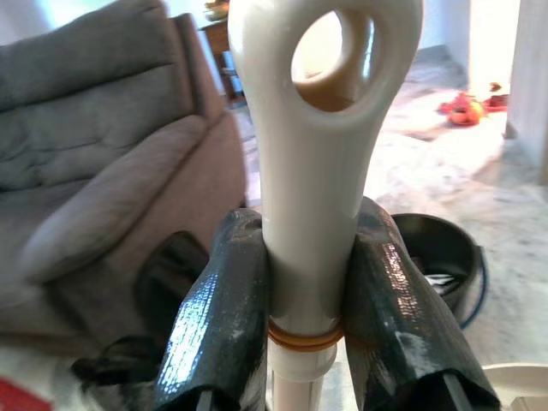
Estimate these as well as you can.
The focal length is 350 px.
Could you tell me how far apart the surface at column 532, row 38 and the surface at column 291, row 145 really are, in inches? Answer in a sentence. The real-world distance between the surface at column 532, row 38 and the surface at column 291, row 145 is approximately 62.2 inches.
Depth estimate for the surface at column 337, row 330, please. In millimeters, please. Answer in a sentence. The surface at column 337, row 330 lies at roughly 91 millimeters from the camera.
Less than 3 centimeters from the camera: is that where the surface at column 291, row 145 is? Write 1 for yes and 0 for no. 0
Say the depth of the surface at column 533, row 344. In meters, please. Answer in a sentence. Seen from the camera, the surface at column 533, row 344 lies at a depth of 0.832 meters.
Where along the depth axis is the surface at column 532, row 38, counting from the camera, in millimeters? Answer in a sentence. The surface at column 532, row 38 appears at a camera distance of 1228 millimeters.
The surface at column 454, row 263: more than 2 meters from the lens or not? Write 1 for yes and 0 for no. 0
